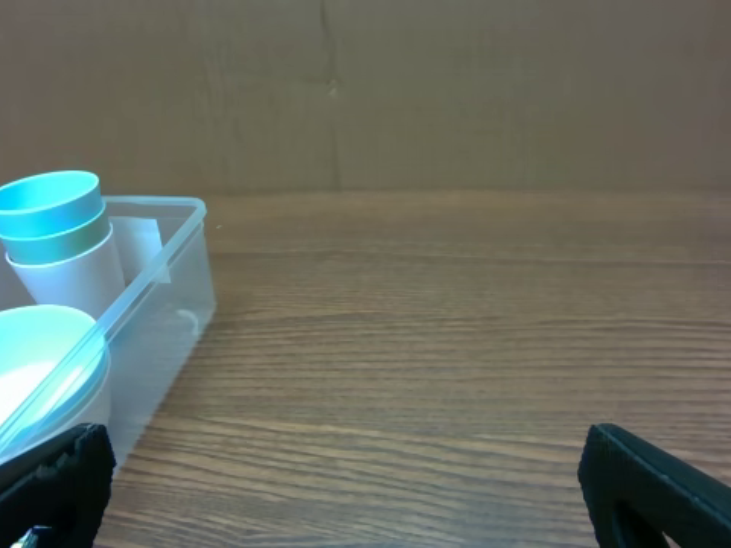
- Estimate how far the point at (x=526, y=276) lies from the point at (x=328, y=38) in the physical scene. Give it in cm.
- 33.3 centimetres
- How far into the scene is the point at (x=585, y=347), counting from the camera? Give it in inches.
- 14.5 inches
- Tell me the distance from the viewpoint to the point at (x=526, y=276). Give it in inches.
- 17.8 inches
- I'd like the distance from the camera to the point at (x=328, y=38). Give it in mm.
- 542 millimetres
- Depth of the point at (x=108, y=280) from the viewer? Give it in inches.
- 14.8 inches
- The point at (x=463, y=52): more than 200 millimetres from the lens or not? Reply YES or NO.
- YES
